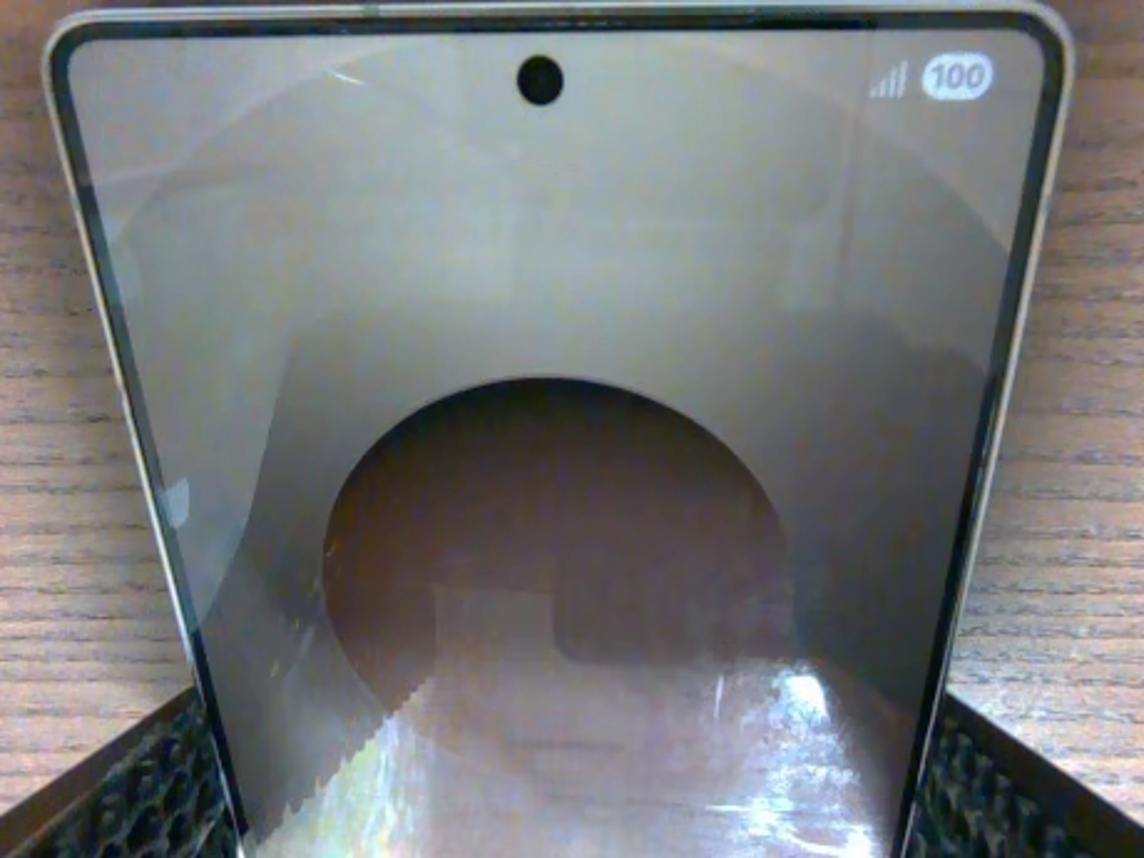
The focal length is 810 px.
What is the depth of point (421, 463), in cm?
7.5
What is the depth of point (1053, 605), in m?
0.09
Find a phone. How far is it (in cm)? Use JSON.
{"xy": [565, 264], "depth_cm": 6.7}
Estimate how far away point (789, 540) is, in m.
0.08
